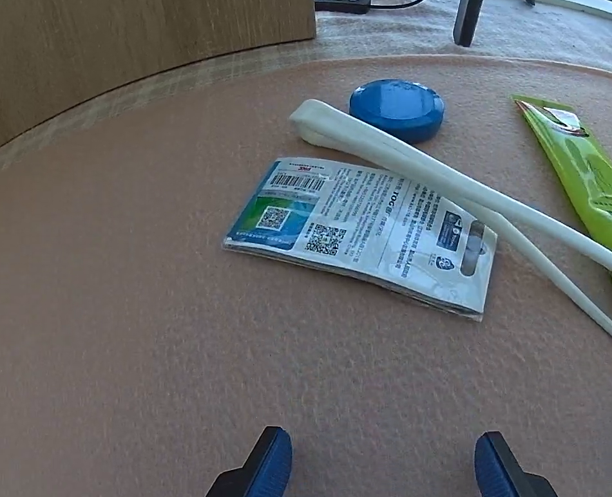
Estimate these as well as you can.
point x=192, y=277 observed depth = 6.5 in
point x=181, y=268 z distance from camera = 6.6 in
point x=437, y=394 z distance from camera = 4.8 in
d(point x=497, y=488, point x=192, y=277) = 5.4 in
